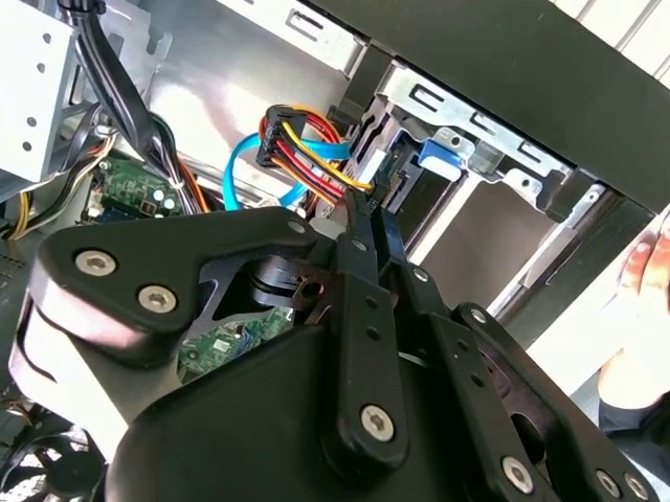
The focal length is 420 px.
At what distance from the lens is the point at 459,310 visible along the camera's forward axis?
0.116 meters

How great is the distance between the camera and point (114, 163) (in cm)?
30.6

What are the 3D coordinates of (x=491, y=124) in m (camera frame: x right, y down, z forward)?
(0.056, -0.044, 0.147)

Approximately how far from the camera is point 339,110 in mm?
142

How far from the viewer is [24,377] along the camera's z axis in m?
0.078

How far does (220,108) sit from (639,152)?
0.258 metres

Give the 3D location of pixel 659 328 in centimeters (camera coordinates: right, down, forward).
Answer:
(29.1, 7.2, 36.6)

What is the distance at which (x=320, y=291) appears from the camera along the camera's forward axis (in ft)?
0.368

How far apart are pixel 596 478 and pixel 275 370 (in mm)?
64

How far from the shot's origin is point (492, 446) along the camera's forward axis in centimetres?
6.8

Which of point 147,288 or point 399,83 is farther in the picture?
point 399,83

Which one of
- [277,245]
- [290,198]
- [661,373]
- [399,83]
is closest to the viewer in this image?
[277,245]

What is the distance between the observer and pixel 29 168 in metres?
0.155

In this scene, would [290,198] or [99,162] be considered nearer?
[290,198]

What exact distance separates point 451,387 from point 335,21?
11.2cm

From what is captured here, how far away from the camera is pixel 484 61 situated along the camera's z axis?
134mm

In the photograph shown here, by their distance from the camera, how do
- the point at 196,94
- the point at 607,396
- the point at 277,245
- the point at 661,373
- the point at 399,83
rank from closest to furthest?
the point at 277,245, the point at 399,83, the point at 196,94, the point at 661,373, the point at 607,396

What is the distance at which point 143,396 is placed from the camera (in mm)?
66

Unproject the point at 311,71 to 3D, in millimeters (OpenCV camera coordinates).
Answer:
(-16, -126, 293)

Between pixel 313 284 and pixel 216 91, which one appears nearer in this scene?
pixel 313 284

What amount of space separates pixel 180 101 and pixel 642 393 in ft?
1.924

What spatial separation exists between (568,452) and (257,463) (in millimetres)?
65

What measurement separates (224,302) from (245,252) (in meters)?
0.019
